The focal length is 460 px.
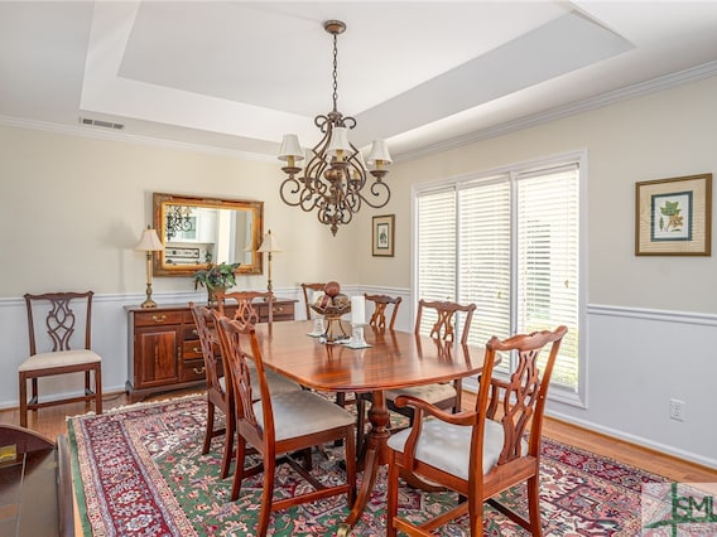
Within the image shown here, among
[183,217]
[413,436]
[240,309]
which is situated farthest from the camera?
[183,217]

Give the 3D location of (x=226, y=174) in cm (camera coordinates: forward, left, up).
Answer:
(496, 141, 101)

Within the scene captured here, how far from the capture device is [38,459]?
4.51 feet

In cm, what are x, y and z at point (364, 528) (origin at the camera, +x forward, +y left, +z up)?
(213, -3, -121)

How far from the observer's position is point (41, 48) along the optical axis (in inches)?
104

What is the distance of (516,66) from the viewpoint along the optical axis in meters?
3.10

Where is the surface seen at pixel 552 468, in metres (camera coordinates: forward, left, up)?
(2.74, -1.17, -1.21)

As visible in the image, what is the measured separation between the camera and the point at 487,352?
162cm

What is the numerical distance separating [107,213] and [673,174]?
4.60m

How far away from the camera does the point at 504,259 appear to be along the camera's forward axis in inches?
162

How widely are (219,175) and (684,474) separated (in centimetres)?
464

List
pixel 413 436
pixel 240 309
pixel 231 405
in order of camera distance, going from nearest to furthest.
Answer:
pixel 413 436
pixel 231 405
pixel 240 309

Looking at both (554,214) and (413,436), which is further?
(554,214)

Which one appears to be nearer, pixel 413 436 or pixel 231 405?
pixel 413 436

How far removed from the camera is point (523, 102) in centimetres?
342

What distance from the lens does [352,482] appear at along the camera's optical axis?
2.26m

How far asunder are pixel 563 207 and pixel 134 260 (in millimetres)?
3910

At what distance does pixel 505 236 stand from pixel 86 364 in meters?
3.62

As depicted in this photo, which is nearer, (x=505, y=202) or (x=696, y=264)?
(x=696, y=264)

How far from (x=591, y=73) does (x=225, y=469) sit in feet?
10.7

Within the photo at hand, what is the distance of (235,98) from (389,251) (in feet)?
7.82

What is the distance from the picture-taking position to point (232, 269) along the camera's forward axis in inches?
184

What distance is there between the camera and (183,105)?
403 cm
